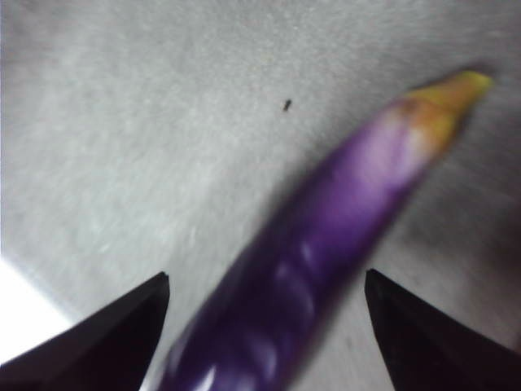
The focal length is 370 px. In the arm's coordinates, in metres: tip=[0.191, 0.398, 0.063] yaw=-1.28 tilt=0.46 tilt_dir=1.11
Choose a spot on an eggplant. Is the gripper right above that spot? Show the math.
Eggplant: at (326, 244)
Where the gripper would land: (274, 278)
Error right in the picture ~ 0.016 m
Error up in the picture ~ 0.012 m
Picture right, in the arm's axes = (cos(yaw), sin(yaw)) = (cos(-1.28), sin(-1.28)) = (0.287, -0.958)
Picture up, in the arm's axes = (-sin(yaw), cos(yaw)) = (0.958, 0.287)
Move = error right * picture right + error up * picture up = 0.016 * (0.287, -0.958) + 0.012 * (0.958, 0.287) = (0.016, -0.012) m
Goal = tip + move = (0.191, 0.398) + (0.016, -0.012) = (0.207, 0.386) m
Distance to move = sqrt(0.016**2 + (-0.012)**2) = 0.02000 m
Lined up (within 0.02 m)? 0.02000 >= 0.02, so no
